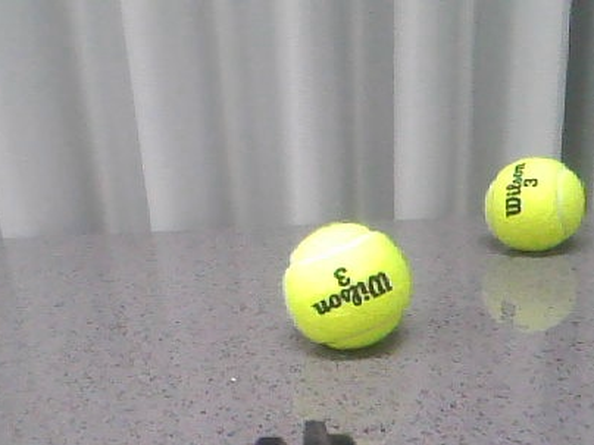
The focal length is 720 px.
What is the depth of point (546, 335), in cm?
39.4
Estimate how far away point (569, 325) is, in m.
0.404
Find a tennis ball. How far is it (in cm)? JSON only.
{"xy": [346, 282], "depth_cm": 36.0}
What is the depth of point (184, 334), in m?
0.432
